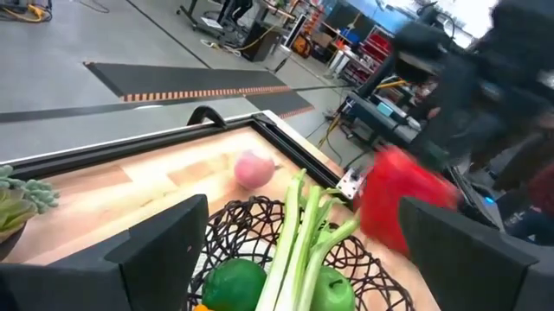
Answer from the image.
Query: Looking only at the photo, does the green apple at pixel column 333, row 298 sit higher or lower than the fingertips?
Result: lower
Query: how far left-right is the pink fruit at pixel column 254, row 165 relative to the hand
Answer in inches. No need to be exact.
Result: 2in to the left
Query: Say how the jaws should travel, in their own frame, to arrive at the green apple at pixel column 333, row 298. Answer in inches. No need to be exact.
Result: 2in to the right, 8in down, 6in forward
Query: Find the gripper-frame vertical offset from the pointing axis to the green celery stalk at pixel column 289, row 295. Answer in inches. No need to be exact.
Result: 7in down
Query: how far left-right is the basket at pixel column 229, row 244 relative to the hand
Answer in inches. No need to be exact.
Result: 3in to the left
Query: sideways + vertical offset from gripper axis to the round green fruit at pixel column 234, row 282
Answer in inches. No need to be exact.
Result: 2in to the left, 7in down
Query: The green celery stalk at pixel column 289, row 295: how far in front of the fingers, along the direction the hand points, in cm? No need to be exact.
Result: about 12cm
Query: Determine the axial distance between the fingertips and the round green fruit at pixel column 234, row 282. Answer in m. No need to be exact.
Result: about 0.13m
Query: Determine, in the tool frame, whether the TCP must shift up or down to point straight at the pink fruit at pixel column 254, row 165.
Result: down
